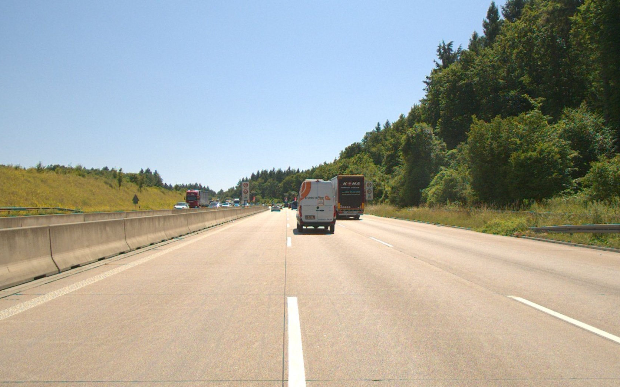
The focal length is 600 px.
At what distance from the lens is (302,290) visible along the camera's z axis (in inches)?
411

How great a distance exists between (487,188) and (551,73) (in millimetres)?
32034

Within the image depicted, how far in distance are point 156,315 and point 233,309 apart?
110cm

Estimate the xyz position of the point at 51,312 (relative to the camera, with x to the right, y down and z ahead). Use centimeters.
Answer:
(-359, 157, 834)

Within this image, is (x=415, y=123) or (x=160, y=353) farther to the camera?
(x=415, y=123)

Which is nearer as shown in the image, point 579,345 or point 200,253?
point 579,345

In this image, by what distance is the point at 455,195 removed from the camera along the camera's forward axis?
55.9 m

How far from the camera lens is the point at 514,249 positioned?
19.5m

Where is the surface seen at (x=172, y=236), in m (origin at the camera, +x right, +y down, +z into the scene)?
(-6.00, 1.77, 26.11)

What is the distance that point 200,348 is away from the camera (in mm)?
6291

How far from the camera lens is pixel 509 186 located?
135 ft

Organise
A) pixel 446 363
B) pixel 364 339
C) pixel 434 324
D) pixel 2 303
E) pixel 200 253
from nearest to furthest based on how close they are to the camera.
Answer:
pixel 446 363 < pixel 364 339 < pixel 434 324 < pixel 2 303 < pixel 200 253

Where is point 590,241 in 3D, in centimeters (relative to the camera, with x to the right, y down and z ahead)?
(1034, 168, 2190)

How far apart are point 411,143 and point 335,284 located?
6403 cm

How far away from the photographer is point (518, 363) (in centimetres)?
573

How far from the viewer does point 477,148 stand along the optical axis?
44101 mm

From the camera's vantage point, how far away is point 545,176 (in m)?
36.4

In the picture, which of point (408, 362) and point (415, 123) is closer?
point (408, 362)

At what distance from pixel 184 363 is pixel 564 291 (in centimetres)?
731

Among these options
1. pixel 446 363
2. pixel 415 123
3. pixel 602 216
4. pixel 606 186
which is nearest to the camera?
pixel 446 363

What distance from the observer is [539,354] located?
19.9 ft

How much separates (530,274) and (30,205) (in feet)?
211

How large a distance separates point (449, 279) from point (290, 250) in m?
7.99
